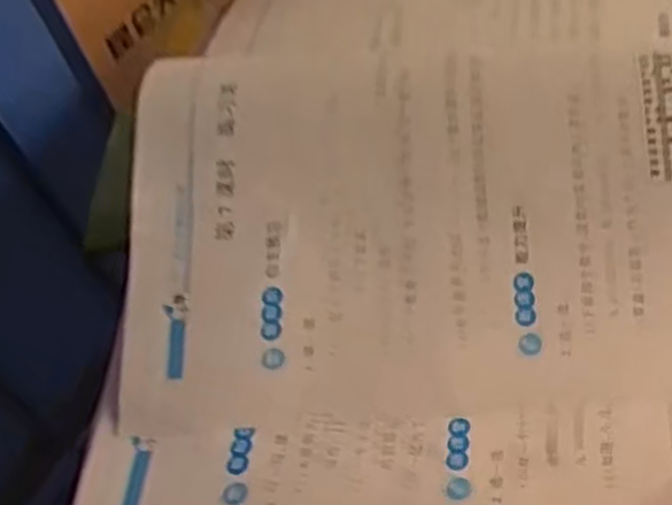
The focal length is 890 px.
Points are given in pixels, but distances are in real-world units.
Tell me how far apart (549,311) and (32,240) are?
0.997 ft

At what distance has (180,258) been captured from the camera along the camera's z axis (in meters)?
0.342

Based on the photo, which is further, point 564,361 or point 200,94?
point 200,94

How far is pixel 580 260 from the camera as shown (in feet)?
0.999

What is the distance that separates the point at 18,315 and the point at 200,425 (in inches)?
8.91

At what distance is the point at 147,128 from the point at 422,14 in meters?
0.142

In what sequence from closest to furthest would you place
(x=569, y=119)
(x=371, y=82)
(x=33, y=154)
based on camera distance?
(x=569, y=119), (x=371, y=82), (x=33, y=154)

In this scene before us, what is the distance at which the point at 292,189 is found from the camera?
1.127ft

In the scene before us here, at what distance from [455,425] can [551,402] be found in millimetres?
33

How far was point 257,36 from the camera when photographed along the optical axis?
42.7cm

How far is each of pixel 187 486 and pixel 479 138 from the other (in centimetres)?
15.6

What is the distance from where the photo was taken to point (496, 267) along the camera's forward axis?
1.033 ft

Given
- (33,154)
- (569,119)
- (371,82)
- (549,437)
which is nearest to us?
(549,437)

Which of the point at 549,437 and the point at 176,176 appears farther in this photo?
the point at 176,176

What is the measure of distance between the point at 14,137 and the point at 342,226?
0.217 metres

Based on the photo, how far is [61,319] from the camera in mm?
530

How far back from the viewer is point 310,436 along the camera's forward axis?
30.3 centimetres

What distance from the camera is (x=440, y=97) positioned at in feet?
1.113

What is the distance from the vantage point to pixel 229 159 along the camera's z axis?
1.157 ft

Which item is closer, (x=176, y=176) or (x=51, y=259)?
(x=176, y=176)

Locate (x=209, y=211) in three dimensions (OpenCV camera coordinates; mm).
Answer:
(-43, -14, 347)

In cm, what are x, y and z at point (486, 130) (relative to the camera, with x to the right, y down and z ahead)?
(5.5, -4.5, 32.8)

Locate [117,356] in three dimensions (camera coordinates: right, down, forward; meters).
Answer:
(-0.074, 0.037, 0.337)
